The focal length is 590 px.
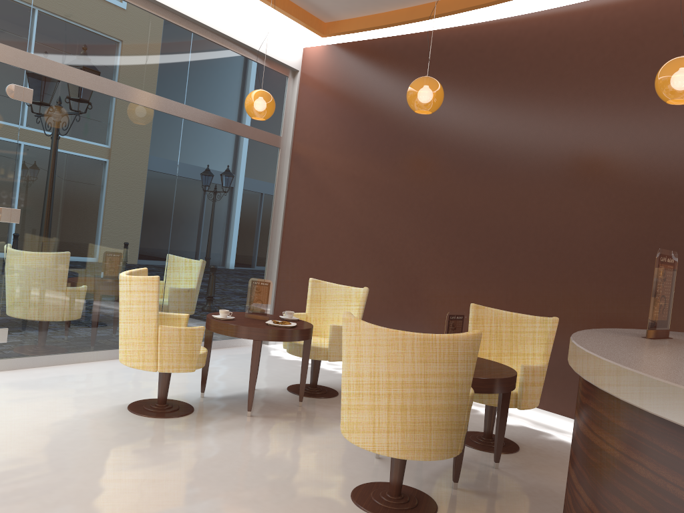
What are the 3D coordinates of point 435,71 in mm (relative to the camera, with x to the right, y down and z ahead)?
(1010, -1994, 6373)

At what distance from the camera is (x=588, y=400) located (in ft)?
6.96

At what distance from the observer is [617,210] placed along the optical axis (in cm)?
497

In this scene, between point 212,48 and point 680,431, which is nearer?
point 680,431

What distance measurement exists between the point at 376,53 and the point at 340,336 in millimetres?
3518

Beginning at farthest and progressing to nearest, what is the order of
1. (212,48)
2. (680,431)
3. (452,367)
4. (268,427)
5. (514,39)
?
(212,48), (514,39), (268,427), (452,367), (680,431)

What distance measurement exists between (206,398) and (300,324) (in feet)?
3.19

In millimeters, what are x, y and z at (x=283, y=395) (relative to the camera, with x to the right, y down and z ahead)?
(-512, 1220, 5189)

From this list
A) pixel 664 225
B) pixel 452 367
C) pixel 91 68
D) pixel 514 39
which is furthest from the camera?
pixel 514 39

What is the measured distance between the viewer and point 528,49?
18.7 feet

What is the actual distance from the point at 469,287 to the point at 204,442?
318cm

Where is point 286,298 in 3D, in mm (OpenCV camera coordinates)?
(-692, 524, 7441)

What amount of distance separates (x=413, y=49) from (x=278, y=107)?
183 centimetres

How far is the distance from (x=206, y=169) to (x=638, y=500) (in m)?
5.61

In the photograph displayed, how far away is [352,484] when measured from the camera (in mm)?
3417

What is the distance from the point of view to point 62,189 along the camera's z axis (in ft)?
17.1

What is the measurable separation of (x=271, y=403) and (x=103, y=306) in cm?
199

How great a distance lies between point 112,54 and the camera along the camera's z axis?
17.9 ft

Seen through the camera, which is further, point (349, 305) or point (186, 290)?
point (186, 290)

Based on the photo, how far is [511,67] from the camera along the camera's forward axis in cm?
581

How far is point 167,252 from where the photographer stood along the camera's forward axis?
20.4ft

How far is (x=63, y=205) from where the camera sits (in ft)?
17.2

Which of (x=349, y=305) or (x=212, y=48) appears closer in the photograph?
(x=349, y=305)
